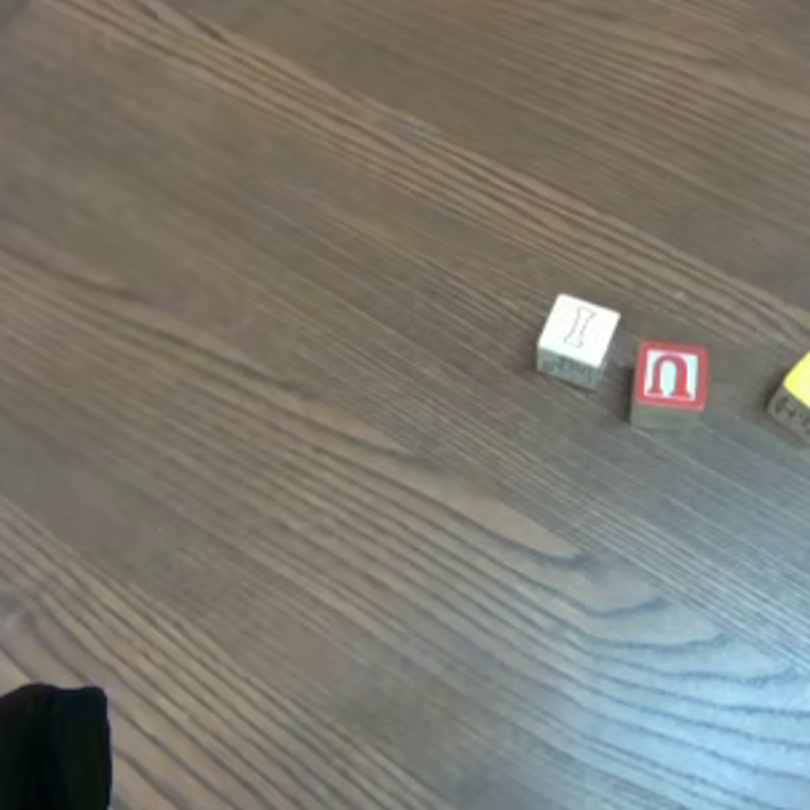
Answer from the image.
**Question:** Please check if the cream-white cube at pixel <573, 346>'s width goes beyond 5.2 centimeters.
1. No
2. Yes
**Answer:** 1

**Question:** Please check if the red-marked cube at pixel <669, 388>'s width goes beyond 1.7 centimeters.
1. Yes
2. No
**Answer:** 1

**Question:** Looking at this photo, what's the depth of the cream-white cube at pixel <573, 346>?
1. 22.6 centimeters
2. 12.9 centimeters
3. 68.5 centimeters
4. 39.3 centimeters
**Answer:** 4

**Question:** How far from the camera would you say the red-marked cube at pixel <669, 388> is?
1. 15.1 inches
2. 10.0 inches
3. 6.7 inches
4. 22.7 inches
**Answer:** 1

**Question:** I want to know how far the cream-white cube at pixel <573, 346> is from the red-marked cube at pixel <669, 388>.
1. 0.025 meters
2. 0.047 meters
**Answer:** 2

